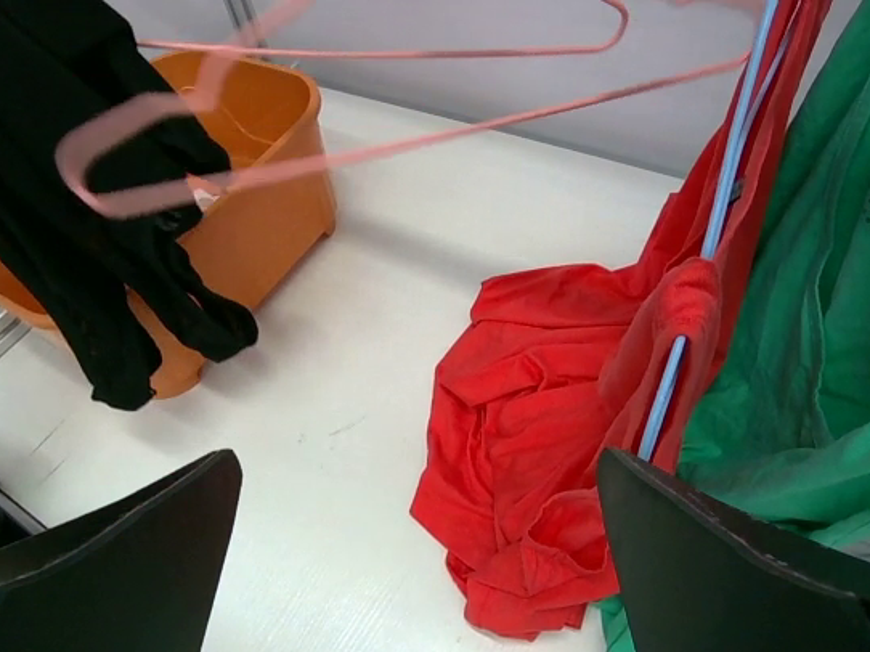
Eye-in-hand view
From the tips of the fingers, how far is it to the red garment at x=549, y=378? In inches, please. Roughly 16.4 in.
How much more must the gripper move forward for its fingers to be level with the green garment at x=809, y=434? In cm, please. Roughly 12.7 cm.
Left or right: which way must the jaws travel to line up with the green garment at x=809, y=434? Right.
